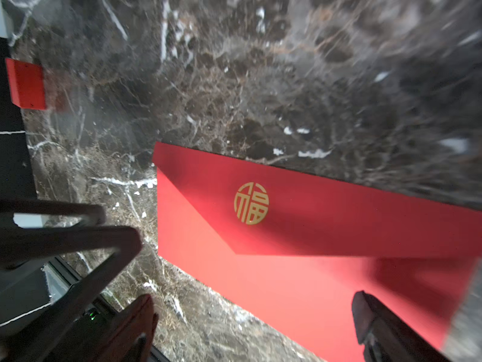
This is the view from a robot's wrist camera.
If you walked around to the far side and faced the camera, would the red envelope at pixel (297,290) be on your left or right relative to the small red block at pixel (24,73)?
Answer:
left
With pixel x growing to the right, is the gripper's x-coordinate larger or smaller than the small red block at pixel (24,73)'s in the camera image?
Answer:
larger
